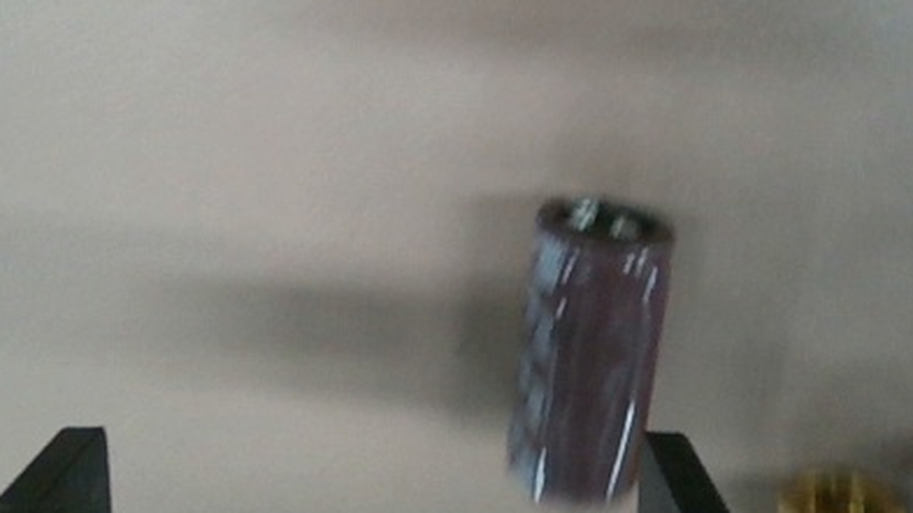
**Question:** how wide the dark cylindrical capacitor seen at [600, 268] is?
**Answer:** 29 millimetres

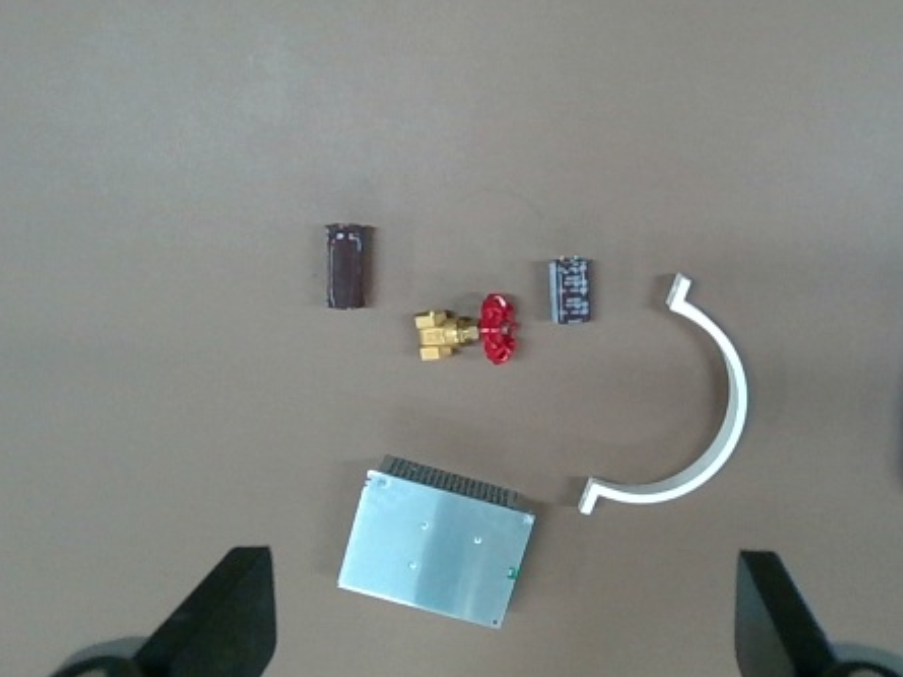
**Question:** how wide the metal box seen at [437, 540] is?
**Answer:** 129 millimetres

